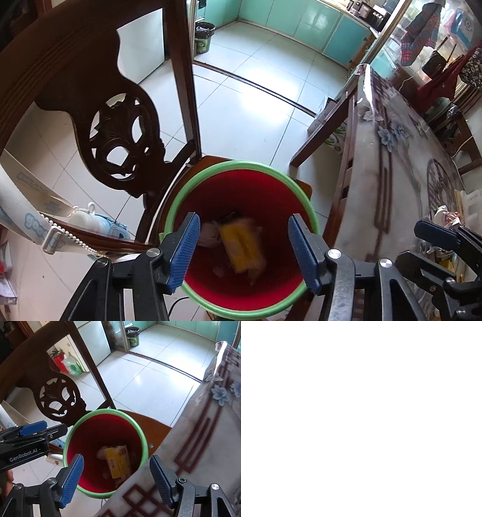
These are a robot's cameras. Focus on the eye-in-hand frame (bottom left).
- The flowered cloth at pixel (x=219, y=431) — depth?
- roughly 19.8 cm
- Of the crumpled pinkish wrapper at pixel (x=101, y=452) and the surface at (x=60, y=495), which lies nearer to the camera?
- the surface at (x=60, y=495)
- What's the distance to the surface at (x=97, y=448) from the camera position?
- roughly 48.2 cm
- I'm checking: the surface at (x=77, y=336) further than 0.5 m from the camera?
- no
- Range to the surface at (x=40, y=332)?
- roughly 24.8 cm
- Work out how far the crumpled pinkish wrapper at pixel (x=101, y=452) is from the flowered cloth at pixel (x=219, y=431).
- roughly 41.0 cm
